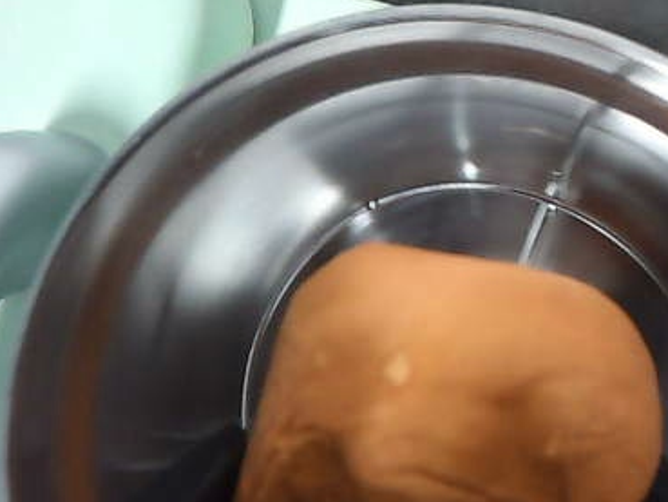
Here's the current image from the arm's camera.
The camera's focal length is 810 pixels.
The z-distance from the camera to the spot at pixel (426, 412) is 8.4 cm.
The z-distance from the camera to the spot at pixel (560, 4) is 26.6 cm.
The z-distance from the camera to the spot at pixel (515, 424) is 8.3 cm.
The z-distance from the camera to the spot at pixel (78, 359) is 15.8 cm.
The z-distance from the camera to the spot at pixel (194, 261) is 16.4 cm.
